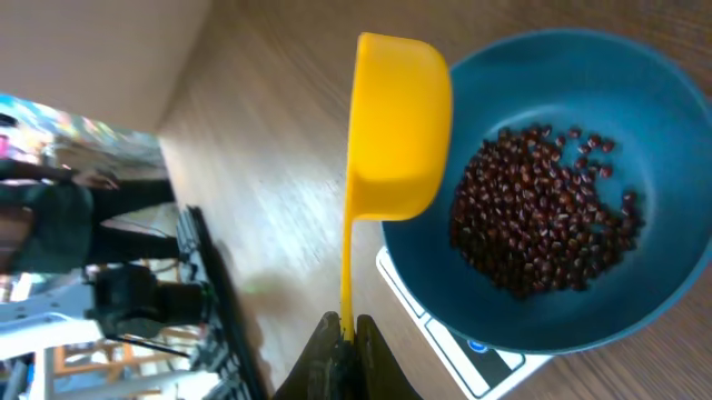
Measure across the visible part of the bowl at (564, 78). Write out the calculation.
Actual size ≈ 15.6 cm
Edges: (498, 348), (635, 43)
Size in the image = sqrt((635 - 498)^2 + (348 - 43)^2) = 334 px
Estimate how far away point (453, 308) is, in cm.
22.0
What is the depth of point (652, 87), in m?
0.164
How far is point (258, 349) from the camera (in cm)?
49.1
